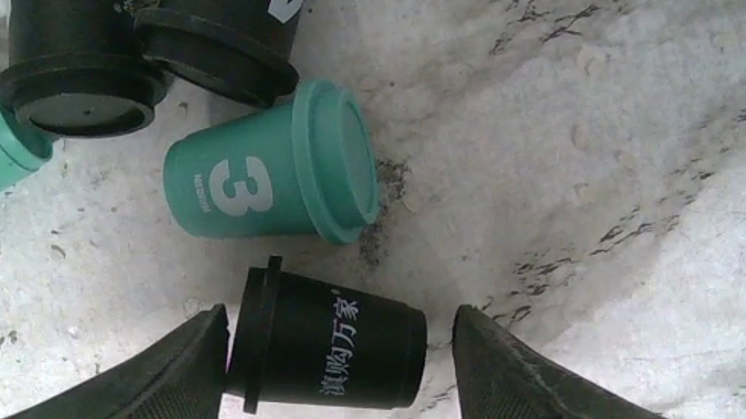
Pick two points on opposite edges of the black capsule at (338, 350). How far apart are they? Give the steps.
Actual size ~ 4.4 cm
Edge pixels: (236, 328), (423, 369)
Apparent size = sqrt((423 - 236)**2 + (369 - 328)**2) = 191 px
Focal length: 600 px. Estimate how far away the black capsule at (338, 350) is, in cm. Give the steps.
Depth = focal length * actual size / apparent size = 600 * 4.4 / 191 = 13.8 cm
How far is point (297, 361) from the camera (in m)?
0.13
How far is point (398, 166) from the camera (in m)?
0.15
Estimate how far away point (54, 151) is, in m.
0.16
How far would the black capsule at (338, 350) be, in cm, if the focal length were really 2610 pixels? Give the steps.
Depth = focal length * actual size / apparent size = 2610 * 4.4 / 191 = 60.1 cm
